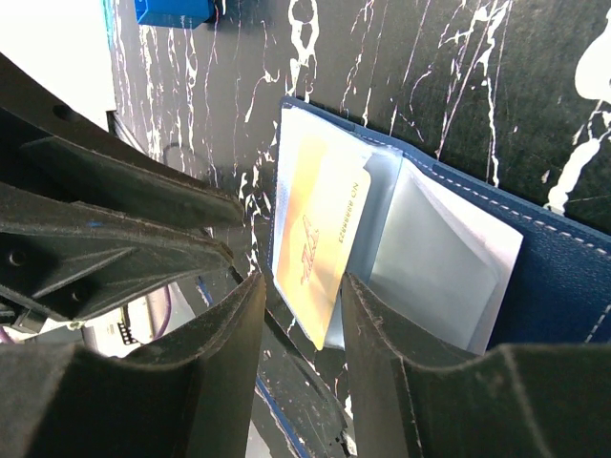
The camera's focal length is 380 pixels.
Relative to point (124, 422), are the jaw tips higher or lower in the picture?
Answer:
higher
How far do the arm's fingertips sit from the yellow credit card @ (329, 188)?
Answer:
about 39 millimeters
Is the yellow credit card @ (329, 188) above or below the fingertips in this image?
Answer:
above
